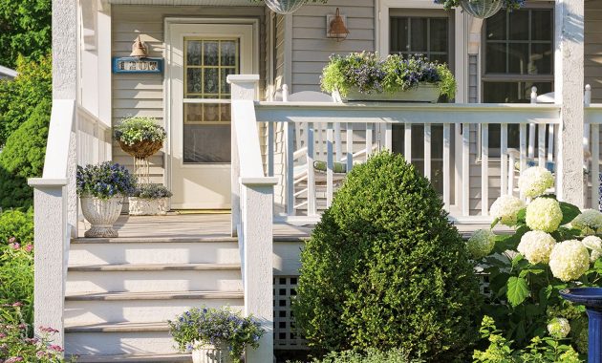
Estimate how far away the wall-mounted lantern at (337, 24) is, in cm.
876.6
